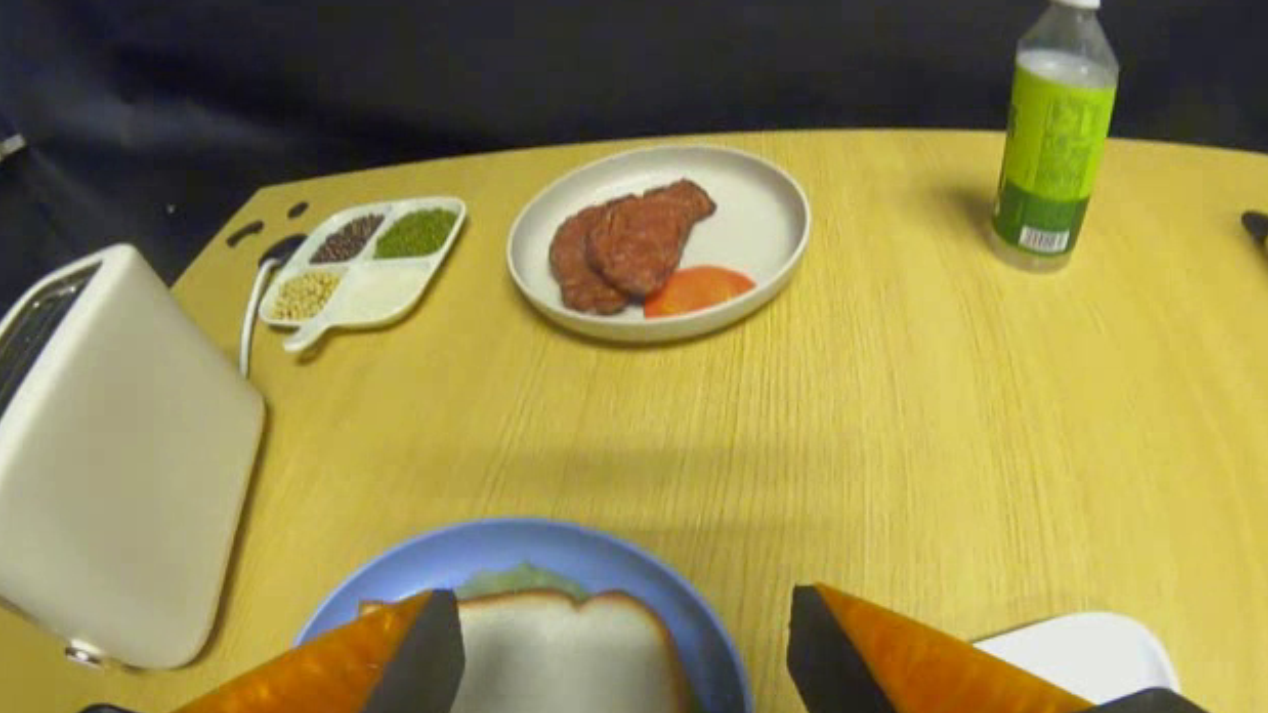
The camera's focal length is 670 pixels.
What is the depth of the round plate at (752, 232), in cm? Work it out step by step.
Physical span ≈ 20.5 cm
Edges: (511, 268), (810, 218)
Apparent span = √((810 − 511)² + (268 − 218)²) = 303 px
Depth = focal length × physical span / apparent span = 670 × 20.5 / 303 = 45.3 cm
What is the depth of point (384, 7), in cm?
52.8
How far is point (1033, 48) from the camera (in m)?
0.28
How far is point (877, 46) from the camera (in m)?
0.51
